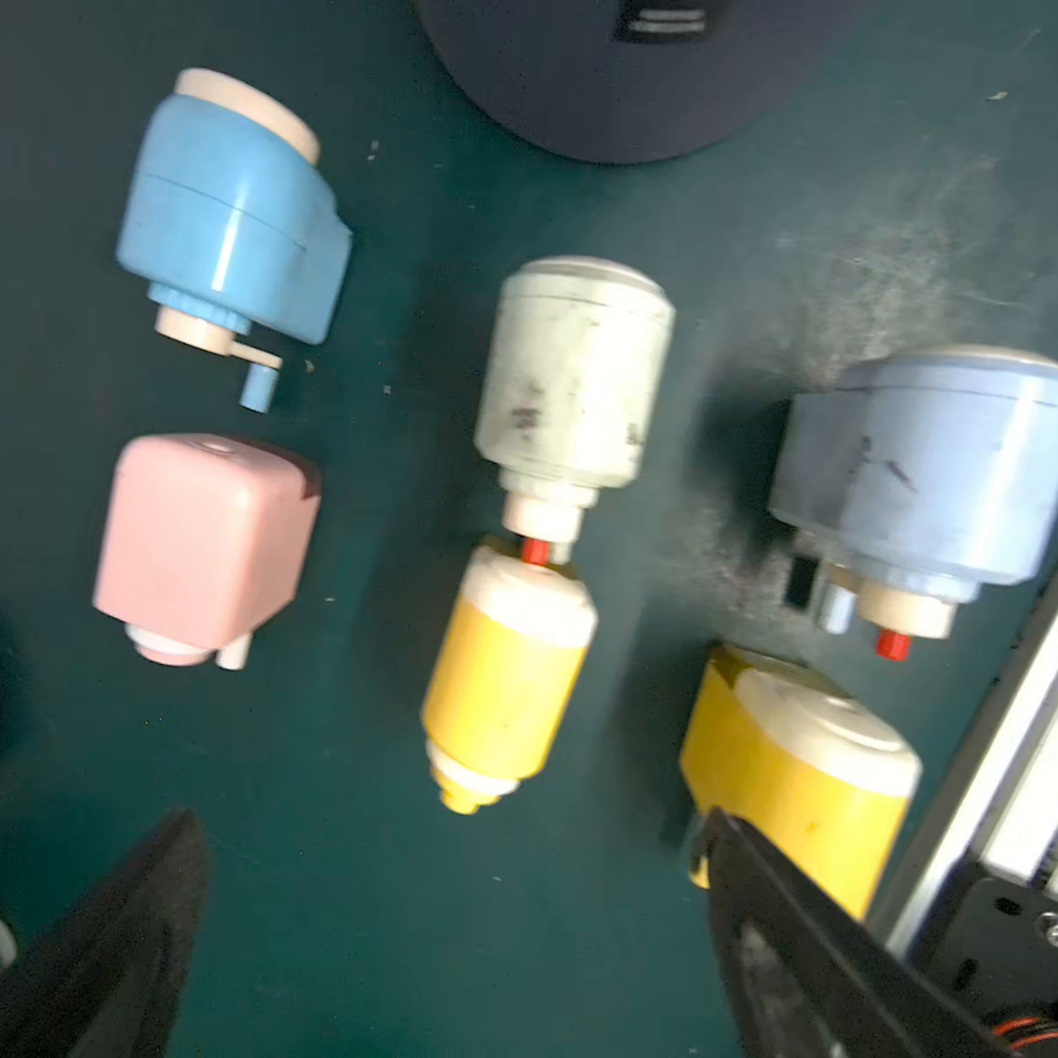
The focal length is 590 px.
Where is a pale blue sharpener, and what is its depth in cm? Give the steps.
Location: (237, 240)
Edges: (156, 325), (312, 133)
Size in the image = √((312 - 156)² + (325 - 133)²) = 247 px
True size ≈ 8.4 cm
Depth = focal length × true size / size in the image = 590 × 8.4 / 247 = 20.1 cm
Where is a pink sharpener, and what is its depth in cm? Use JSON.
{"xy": [213, 501], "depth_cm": 20.5}
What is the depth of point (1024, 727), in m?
0.257
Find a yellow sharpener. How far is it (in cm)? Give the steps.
Location: (525, 619)
Edges: (452, 810), (542, 567)
Size in the image = √((542 - 452)² + (810 - 567)²) = 259 px
True size ≈ 9.0 cm
Depth = focal length × true size / size in the image = 590 × 9.0 / 259 = 20.5 cm
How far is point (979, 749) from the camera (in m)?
0.262
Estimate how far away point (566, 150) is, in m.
0.249
